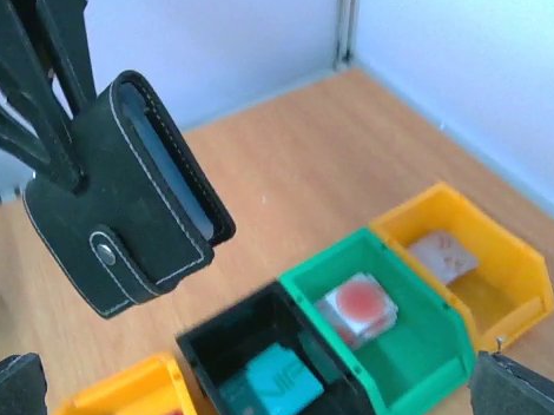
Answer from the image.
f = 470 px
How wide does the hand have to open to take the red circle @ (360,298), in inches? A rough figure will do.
I'd estimate 2 inches.
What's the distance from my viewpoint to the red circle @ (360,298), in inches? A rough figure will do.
Close to 20 inches.
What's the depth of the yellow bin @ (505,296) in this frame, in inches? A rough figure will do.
I'd say 21 inches.
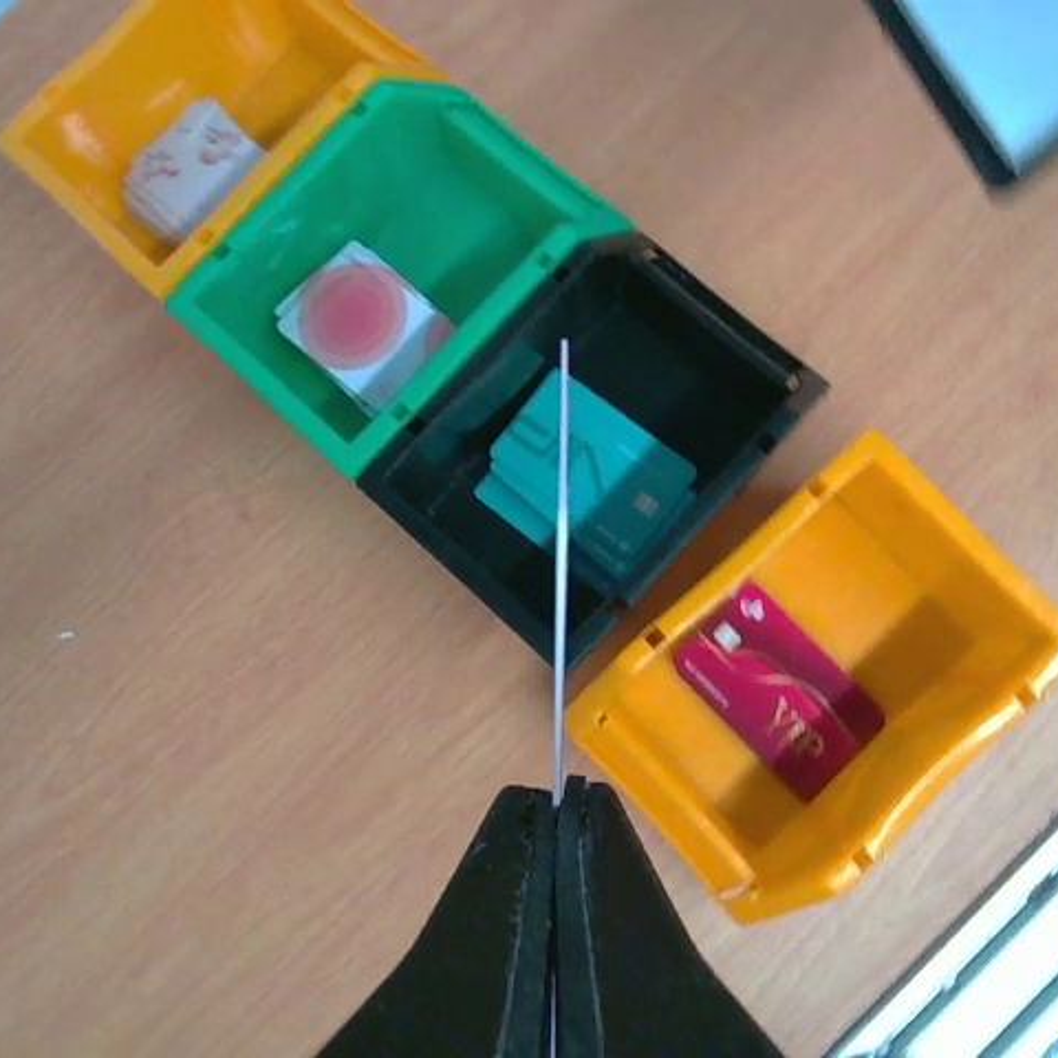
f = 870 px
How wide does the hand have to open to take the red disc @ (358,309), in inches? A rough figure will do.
I'd estimate 2 inches.
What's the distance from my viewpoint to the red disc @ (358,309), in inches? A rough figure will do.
Close to 16 inches.
